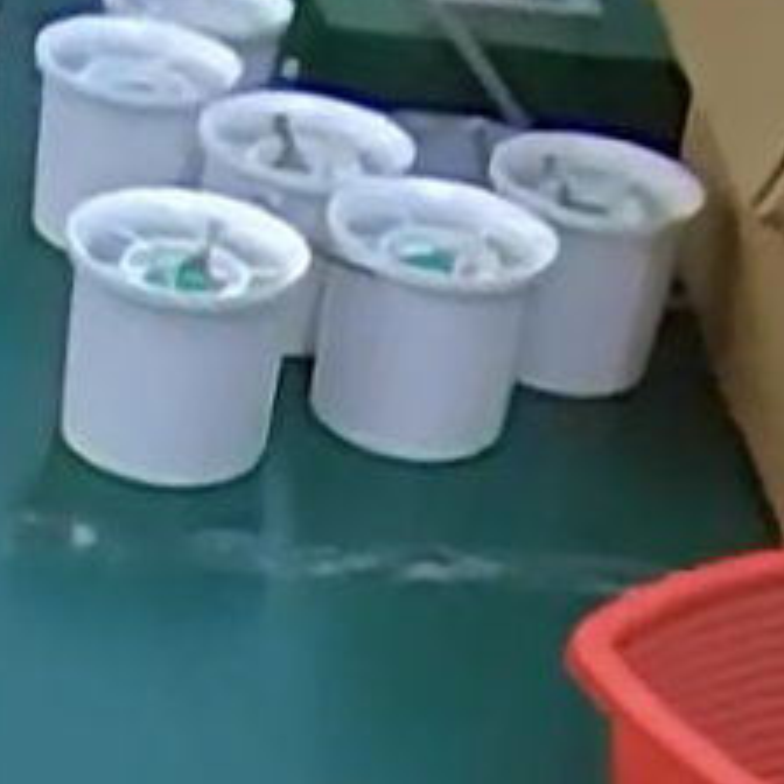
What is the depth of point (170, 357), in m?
0.492
